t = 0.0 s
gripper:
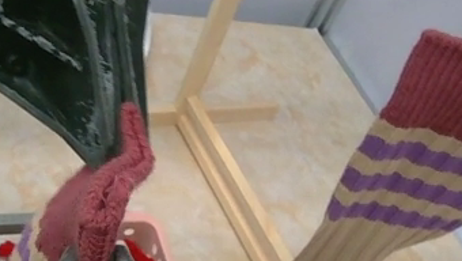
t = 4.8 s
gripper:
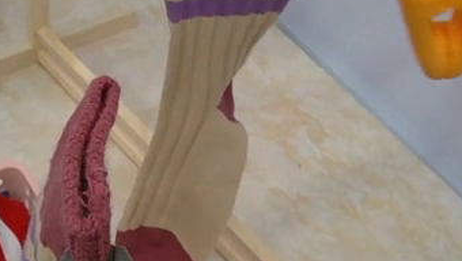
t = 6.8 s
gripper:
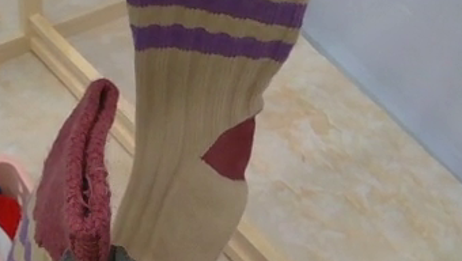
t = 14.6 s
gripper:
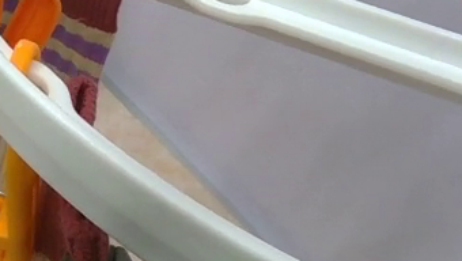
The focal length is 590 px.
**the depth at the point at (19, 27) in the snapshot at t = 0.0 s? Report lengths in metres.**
0.207 m

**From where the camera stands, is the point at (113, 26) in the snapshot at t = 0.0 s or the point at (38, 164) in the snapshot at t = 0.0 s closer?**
the point at (113, 26) in the snapshot at t = 0.0 s

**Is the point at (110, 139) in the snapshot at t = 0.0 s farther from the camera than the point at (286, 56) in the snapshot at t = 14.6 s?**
no

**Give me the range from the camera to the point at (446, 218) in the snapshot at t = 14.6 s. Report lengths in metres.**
0.577 m

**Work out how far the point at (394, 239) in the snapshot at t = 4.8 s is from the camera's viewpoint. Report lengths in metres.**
0.593 m

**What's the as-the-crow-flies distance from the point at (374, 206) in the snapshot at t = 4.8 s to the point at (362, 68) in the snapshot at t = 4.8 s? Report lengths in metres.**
0.199 m

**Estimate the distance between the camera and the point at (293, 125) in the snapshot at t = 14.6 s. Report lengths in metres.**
0.655 m

